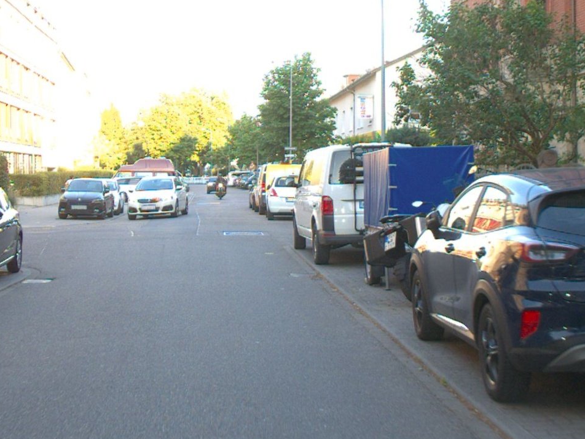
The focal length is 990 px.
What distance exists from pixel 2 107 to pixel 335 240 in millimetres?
60529

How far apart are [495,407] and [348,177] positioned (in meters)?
10.3

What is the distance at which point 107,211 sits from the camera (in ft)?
122

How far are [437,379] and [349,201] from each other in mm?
9142

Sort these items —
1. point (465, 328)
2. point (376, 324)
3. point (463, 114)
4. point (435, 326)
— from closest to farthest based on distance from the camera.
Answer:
point (465, 328) < point (435, 326) < point (376, 324) < point (463, 114)

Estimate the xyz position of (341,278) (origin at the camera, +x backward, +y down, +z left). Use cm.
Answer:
(-1538, 86, -74)

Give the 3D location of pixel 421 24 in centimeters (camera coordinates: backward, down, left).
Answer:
(-1979, -370, -256)

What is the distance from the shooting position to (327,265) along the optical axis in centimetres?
1729

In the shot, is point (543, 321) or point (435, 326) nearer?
point (543, 321)

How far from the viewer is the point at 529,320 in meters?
6.39

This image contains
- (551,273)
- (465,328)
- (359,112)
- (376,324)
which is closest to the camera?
(551,273)

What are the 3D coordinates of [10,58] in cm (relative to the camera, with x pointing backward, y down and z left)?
(-7504, -1186, 2177)

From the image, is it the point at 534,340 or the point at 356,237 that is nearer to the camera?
the point at 534,340

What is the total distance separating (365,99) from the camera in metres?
66.6

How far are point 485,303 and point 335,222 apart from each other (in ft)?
31.4

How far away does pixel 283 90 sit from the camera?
67.5 metres

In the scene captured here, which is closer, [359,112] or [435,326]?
[435,326]

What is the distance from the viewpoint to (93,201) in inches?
1428

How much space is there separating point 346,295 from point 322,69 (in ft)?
186

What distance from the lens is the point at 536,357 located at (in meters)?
6.39

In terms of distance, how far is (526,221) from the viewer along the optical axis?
6834 millimetres

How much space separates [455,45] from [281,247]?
5.47 m

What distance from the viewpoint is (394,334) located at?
9.97 m
